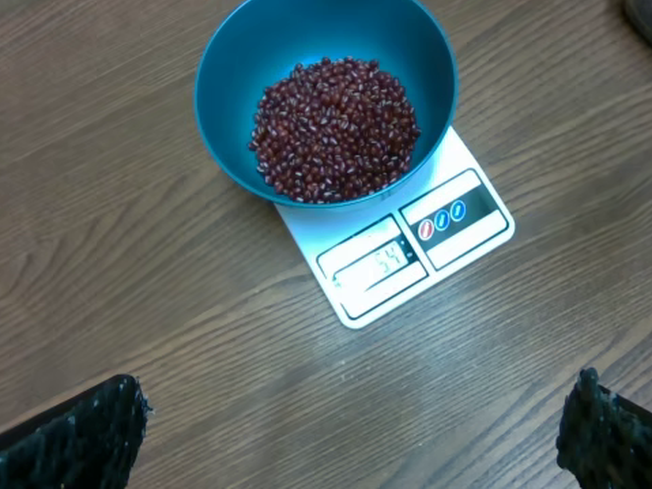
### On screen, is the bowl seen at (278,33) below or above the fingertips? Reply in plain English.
The bowl seen at (278,33) appears above the fingertips in the picture.

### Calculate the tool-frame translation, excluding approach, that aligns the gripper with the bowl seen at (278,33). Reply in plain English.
The alignment correction needed for the bowl in the tool frame is 2.4 in to the left and 2.7 in up.

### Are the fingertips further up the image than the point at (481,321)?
No.

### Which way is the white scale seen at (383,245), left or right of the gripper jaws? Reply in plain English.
To grasp the white scale, the jaws have to slide right.

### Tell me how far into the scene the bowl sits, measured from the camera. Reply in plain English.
The depth of the bowl is 12.8 in.

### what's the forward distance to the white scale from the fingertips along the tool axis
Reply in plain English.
Looking down the gripper's axis, the fingertips are behind the white scale by 9.1 in.

